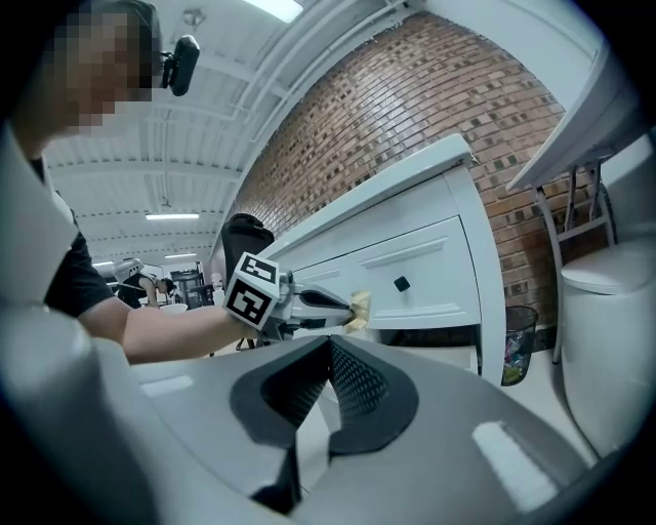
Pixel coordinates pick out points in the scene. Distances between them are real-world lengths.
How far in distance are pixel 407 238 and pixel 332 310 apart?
8.88 inches

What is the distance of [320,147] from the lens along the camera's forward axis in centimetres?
109.2

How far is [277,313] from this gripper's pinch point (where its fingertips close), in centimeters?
12.5

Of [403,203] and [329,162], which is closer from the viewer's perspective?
[403,203]

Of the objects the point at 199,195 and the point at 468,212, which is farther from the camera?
the point at 199,195

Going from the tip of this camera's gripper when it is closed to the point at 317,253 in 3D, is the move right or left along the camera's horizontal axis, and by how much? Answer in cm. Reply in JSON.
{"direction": "left", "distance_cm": 3.5}

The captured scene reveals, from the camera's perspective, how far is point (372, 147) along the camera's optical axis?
808 millimetres

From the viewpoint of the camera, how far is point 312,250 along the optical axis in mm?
545

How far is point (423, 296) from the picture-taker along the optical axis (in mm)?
308

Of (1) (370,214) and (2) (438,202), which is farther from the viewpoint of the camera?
(1) (370,214)

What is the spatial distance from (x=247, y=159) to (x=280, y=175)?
5.294 ft

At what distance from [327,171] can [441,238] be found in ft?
3.430

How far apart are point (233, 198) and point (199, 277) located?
2538 millimetres

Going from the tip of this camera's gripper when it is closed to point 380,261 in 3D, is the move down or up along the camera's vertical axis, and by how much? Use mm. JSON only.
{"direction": "up", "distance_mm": 50}

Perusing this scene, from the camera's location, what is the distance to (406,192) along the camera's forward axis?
310 mm

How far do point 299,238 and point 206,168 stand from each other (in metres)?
3.263

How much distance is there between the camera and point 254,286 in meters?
0.178

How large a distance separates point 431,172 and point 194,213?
489.7cm

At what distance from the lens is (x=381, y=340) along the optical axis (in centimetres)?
44.9

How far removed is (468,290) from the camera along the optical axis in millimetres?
243

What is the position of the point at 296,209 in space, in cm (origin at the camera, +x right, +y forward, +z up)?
(-30.2, 137.4, 47.3)

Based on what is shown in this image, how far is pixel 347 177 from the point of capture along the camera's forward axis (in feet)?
3.144

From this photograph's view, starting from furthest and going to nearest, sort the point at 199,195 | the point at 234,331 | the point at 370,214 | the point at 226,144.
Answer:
the point at 199,195 > the point at 226,144 > the point at 370,214 > the point at 234,331

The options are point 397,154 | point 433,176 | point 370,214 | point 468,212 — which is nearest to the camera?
point 468,212

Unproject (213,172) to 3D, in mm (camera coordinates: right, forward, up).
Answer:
(-2213, 2322, 1687)

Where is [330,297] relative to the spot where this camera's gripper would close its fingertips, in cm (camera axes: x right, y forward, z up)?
(0.9, 16.0, -1.2)

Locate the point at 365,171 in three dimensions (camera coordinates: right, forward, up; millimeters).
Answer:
(222, 866, 550)
